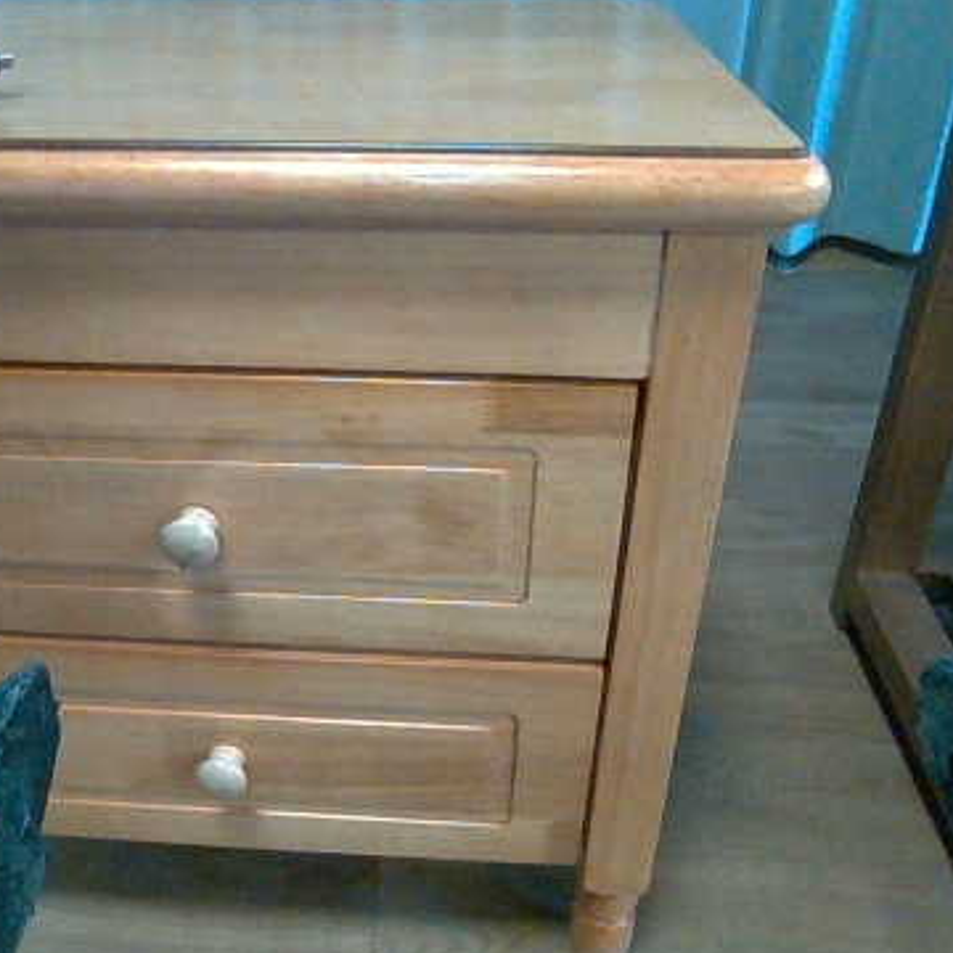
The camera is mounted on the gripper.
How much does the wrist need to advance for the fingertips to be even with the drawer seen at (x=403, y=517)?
307 mm

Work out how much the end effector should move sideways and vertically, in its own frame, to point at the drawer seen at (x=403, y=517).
left 1 mm, down 184 mm

